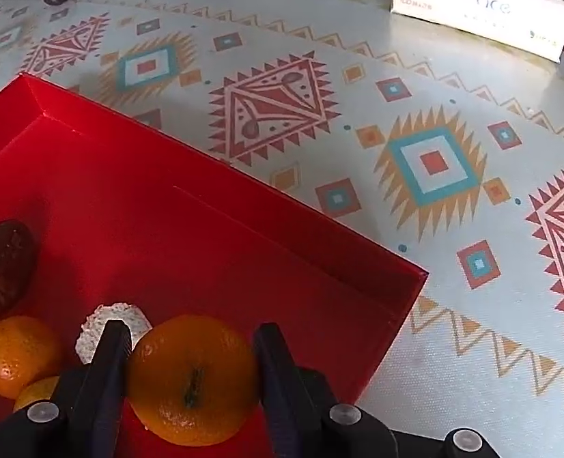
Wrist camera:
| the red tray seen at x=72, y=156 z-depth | 0.204 m |
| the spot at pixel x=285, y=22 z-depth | 0.275 m |
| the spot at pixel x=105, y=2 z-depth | 0.314 m |
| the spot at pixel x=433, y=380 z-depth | 0.146 m |
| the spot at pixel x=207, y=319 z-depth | 0.109 m |
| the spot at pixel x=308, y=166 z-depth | 0.201 m |
